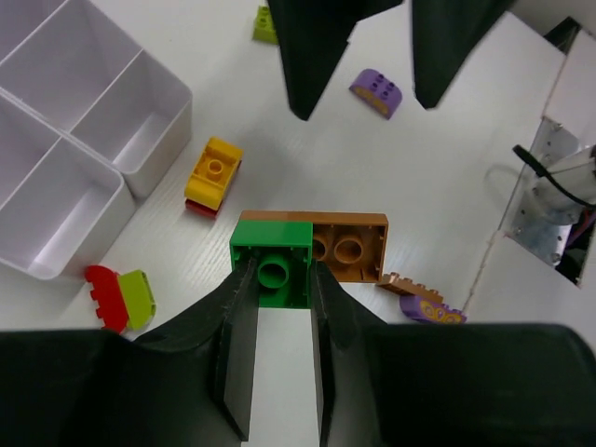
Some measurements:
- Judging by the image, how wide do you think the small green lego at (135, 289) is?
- 0.9 inches
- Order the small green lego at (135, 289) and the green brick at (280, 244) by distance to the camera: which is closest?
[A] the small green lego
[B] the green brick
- [B] the green brick
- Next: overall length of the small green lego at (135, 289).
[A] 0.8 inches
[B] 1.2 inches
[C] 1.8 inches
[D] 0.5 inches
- [C] 1.8 inches
